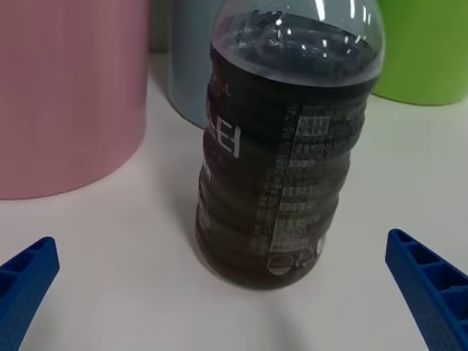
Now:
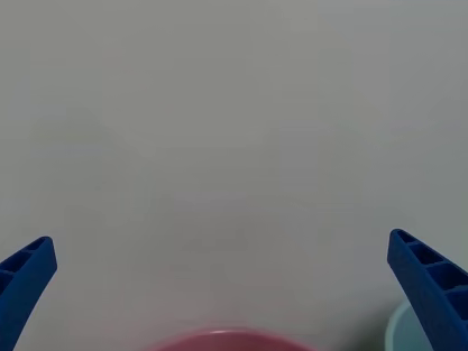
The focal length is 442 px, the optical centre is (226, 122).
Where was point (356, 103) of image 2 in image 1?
out of view
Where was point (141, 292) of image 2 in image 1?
out of view
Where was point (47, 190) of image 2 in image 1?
out of view
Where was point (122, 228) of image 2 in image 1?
out of view
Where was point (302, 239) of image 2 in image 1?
out of view
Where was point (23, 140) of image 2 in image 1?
out of view
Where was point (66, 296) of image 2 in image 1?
out of view
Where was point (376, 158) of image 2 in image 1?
out of view
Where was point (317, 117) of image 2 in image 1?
out of view
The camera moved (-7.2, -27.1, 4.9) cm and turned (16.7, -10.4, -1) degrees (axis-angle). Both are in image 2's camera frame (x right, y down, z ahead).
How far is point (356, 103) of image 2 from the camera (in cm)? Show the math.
Same point in image 1: out of view, so can't triangulate
Depth ≈ 26.2 cm
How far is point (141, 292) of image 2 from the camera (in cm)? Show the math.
Same point in image 1: out of view, so can't triangulate
Depth ≈ 26.7 cm
